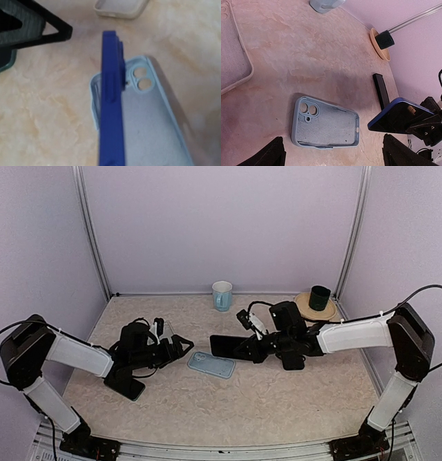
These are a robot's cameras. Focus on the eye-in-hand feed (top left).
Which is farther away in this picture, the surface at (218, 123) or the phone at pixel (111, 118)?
the surface at (218, 123)

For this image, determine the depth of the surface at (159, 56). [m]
0.259 m

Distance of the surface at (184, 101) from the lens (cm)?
22.0 cm

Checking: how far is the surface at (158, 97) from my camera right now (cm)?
23.2 cm

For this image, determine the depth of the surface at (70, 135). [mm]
247 mm

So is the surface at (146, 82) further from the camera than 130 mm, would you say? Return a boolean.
true

